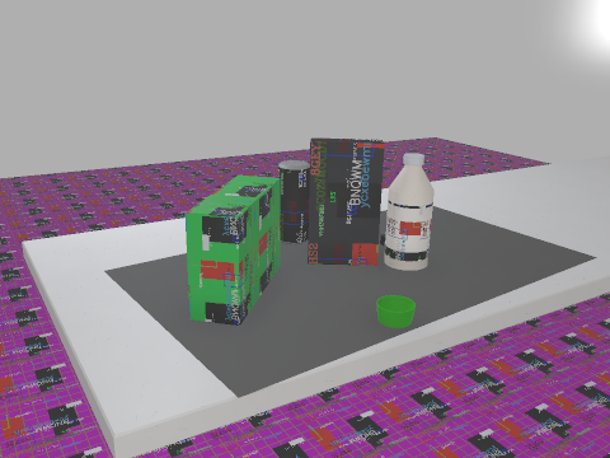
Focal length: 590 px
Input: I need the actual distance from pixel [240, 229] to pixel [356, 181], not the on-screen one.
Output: 25 cm
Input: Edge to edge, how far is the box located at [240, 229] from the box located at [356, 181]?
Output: 4 cm
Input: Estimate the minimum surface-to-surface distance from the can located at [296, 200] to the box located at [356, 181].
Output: 5 cm
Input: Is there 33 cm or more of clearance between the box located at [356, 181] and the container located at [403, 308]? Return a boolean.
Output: false
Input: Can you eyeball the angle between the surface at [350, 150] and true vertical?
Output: 0 deg
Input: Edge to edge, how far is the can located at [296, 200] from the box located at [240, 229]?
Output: 10 cm
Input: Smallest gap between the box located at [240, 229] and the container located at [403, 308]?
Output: 16 cm
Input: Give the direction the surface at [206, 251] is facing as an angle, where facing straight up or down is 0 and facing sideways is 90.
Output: 90 deg
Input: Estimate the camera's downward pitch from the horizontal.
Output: 19 deg
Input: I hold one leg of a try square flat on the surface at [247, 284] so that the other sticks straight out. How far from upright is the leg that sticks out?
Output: 90 deg
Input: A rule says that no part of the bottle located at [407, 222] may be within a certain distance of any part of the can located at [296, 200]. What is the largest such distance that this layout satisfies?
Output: 14 cm
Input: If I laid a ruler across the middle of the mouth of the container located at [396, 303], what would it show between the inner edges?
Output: 5 cm
